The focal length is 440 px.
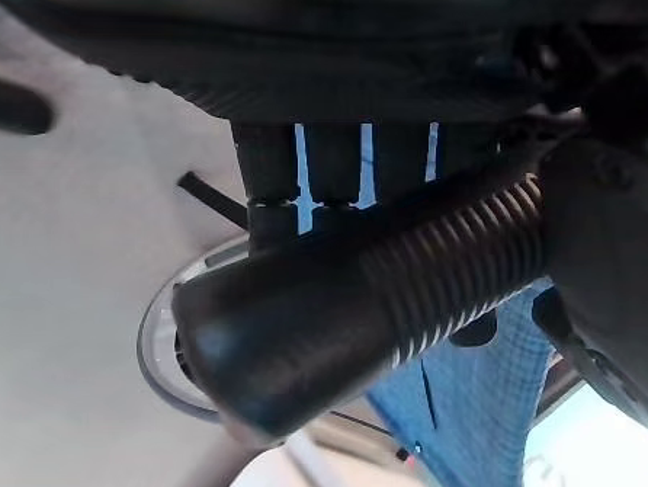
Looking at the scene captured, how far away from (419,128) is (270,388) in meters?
0.061

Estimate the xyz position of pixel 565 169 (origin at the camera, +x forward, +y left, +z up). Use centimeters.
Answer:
(6.5, -3.8, 1.2)

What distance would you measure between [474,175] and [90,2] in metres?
0.065

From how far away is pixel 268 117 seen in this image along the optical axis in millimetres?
78

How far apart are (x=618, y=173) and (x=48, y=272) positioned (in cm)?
80.7

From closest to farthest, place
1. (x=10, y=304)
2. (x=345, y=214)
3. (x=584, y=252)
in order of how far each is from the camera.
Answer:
(x=584, y=252)
(x=345, y=214)
(x=10, y=304)

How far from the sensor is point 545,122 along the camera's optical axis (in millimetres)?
86

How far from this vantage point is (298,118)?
77mm

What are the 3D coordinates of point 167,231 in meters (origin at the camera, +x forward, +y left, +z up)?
(0.783, 0.261, 0.020)

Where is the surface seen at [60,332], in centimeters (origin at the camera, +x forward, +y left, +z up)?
(76.3, 42.4, -14.5)

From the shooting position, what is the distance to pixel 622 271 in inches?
2.47

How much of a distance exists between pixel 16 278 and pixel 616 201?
31.99 inches

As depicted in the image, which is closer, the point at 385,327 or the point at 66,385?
the point at 385,327

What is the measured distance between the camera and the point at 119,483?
0.913 meters

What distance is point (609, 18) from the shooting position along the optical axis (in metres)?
0.052

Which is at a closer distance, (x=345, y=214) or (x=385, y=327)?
(x=385, y=327)

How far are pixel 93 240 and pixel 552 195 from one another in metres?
0.771

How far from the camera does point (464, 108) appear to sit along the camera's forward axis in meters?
0.073

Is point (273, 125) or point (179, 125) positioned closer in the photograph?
point (273, 125)

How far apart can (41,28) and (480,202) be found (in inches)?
2.63

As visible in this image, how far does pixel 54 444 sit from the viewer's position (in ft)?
2.725

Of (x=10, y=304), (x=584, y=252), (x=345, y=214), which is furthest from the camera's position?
(x=10, y=304)

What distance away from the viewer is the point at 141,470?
927 millimetres
